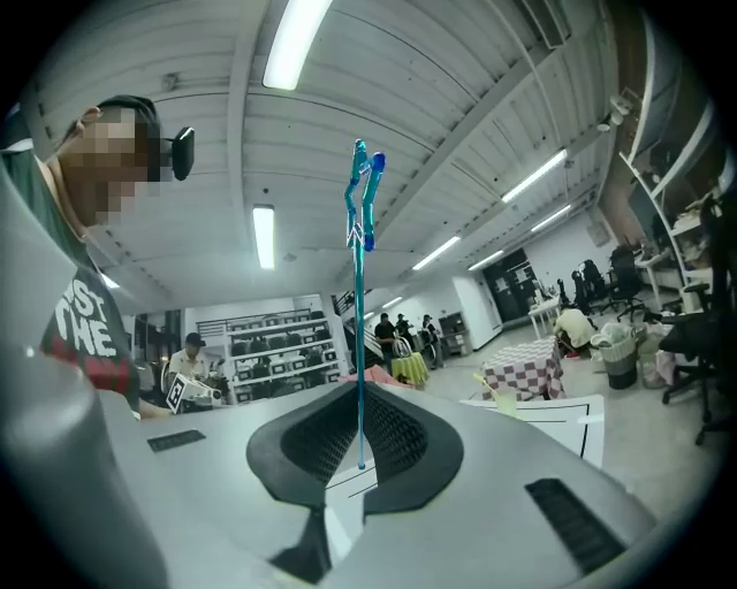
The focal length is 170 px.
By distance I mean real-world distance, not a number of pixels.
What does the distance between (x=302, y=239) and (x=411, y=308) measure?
442.1cm

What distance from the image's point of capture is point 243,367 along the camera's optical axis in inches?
97.93

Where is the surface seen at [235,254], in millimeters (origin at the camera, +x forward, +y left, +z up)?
(2289, 2002, 616)

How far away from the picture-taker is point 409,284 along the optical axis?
19.016ft

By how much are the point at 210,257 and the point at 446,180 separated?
3.62 m

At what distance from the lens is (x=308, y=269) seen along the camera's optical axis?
3.46 meters

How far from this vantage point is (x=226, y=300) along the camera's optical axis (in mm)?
3507

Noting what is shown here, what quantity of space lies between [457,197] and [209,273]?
437.5 cm

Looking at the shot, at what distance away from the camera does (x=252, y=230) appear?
1919mm

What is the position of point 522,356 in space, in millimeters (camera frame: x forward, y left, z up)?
(1173, -1365, -536)

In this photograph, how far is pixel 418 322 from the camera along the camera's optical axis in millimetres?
5747

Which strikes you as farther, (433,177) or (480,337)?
(480,337)

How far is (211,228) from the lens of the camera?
5.515 feet

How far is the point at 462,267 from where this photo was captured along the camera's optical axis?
209.80 inches

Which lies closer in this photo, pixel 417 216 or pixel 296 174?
pixel 296 174

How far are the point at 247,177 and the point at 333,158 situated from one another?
34.65 inches

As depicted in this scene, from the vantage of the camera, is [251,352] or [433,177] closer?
[433,177]
